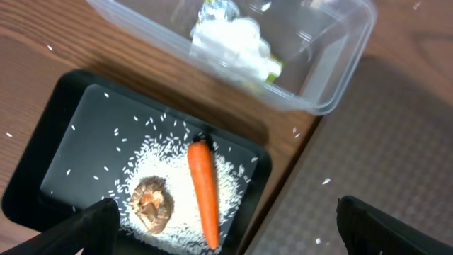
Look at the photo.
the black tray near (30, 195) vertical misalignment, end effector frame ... Down 12.8 cm
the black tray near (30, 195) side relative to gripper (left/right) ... Left
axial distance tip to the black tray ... 14.4 cm
